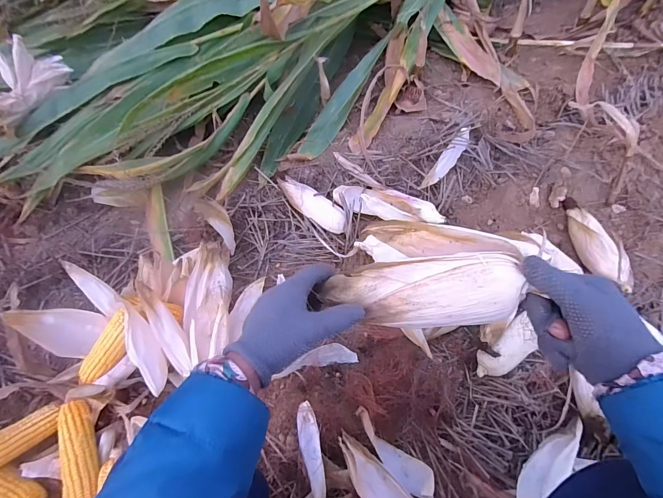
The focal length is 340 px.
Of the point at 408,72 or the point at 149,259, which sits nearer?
the point at 149,259

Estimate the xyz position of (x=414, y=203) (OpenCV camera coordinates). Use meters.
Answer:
(0.205, -0.113, 0.825)

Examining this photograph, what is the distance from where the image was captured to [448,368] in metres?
0.670

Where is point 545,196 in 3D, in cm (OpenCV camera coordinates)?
(54.8, -13.4, 86.1)

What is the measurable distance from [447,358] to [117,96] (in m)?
1.021

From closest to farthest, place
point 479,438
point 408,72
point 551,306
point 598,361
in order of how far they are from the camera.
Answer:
1. point 598,361
2. point 551,306
3. point 479,438
4. point 408,72

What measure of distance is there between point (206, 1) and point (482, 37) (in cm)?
85.6

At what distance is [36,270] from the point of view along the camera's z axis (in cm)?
79.0

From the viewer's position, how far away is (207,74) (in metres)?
0.907

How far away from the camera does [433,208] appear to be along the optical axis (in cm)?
81.6

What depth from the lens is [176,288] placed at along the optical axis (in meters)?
0.720

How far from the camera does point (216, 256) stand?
0.758 metres

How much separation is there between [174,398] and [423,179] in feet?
2.762

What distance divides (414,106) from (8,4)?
124.8cm

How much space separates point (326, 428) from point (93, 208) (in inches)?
33.26

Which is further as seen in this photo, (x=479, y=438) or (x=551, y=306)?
(x=479, y=438)

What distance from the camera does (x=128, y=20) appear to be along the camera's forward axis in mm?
1005

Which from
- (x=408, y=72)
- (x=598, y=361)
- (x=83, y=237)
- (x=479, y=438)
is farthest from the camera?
(x=408, y=72)

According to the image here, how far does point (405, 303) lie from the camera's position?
33.5cm

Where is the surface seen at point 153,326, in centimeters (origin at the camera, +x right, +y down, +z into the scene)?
(-34.9, 15.3, 65.7)

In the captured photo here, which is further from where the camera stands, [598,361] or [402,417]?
[402,417]

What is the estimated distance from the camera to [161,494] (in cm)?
21.2

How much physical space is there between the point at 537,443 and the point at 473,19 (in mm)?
1231
